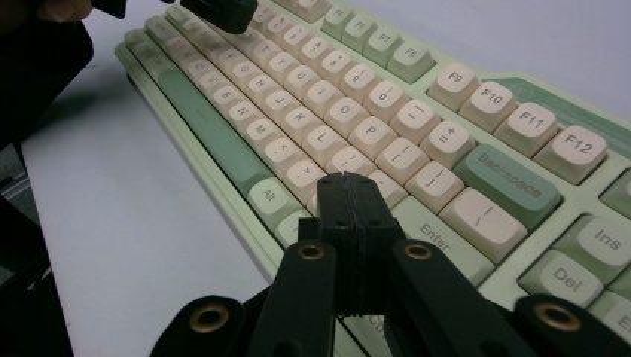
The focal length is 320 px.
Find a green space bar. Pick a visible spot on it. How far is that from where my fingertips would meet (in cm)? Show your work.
Where the fingertips would meet: at (340, 197), depth ≈ 11.2 cm
Green space bar: at (241, 165), depth ≈ 16.0 cm
Forward = object depth − fingertip depth = 16.0 − 11.2 = 4.8 cm
Right of the fingertips ≈ -4.5 cm
Down from the fingertips ≈ -1.3 cm
Distance = √(forward² + right² + down²) = √(4.8² + (-4.5)² + (-1.3)²) = 6.7 cm
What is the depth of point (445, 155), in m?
0.14
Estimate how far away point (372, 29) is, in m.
0.18
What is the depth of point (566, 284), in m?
0.10
